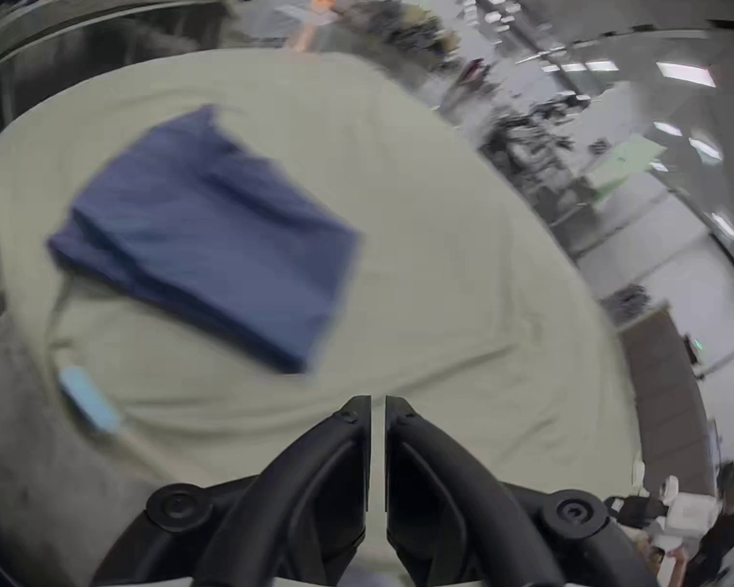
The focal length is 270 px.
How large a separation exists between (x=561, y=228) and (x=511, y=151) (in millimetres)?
1583

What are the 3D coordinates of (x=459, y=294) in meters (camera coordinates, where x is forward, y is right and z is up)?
(0.348, 0.122, -0.002)

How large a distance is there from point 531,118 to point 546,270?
3.823 metres

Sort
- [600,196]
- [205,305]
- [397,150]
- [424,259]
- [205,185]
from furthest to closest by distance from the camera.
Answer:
1. [600,196]
2. [397,150]
3. [424,259]
4. [205,185]
5. [205,305]

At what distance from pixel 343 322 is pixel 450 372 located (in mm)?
131

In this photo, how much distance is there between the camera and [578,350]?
0.589 m

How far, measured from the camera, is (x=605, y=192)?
2.609 metres

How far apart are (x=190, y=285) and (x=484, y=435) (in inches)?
12.13

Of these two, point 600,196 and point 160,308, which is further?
point 600,196

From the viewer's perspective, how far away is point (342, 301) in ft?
0.781

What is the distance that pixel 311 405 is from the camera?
0.180 metres

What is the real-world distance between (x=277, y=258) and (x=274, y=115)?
229 millimetres

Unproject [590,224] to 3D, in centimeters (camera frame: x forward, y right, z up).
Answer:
(305.9, 328.4, 99.1)

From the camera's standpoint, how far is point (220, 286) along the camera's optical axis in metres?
0.171

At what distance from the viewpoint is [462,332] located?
31.4 centimetres

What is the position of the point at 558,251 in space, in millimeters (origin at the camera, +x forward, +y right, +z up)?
(965, 809, 172)

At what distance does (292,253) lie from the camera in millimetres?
226

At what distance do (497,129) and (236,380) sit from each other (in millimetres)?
4364

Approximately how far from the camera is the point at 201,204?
0.190m

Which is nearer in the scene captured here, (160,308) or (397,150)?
(160,308)

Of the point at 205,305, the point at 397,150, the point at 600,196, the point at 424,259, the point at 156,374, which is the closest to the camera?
the point at 156,374

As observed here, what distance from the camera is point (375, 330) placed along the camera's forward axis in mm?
244
